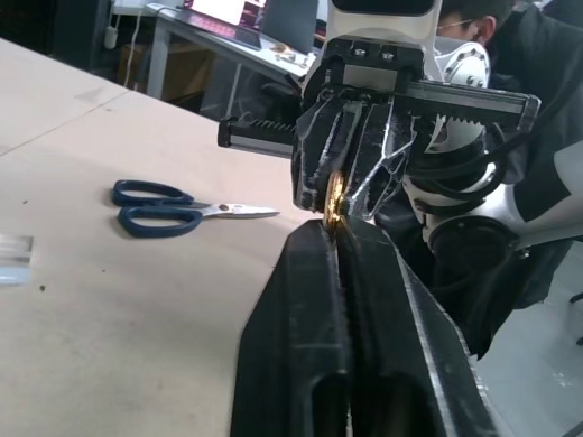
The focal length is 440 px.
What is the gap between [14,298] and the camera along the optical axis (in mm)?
276

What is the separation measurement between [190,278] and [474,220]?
223 mm

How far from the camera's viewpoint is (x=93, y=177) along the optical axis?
0.42 metres

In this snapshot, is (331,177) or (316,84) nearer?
(331,177)

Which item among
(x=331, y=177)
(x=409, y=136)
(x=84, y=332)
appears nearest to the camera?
(x=331, y=177)

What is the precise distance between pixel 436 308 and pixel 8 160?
0.43 meters

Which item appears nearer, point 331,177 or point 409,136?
point 331,177

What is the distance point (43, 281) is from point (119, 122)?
0.979 feet

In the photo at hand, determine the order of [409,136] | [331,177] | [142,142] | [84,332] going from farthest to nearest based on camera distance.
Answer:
[142,142] → [84,332] → [409,136] → [331,177]

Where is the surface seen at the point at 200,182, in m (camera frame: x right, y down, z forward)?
(-0.100, -0.040, 0.489)

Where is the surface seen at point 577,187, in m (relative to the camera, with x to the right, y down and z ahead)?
(0.201, -0.022, 0.311)

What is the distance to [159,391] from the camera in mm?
262

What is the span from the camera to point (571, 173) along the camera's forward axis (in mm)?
315

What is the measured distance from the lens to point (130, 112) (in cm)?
57.7

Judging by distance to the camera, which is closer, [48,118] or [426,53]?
[426,53]

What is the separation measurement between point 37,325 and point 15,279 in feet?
0.14

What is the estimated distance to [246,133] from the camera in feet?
0.63

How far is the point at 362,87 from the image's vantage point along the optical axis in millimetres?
163

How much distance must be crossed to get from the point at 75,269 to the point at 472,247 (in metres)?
0.29

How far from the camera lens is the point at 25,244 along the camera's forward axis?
30.8 cm

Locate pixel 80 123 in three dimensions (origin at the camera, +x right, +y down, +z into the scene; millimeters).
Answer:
(-241, -108, 504)

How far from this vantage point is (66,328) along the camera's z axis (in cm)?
27.3

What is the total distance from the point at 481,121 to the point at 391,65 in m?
0.04
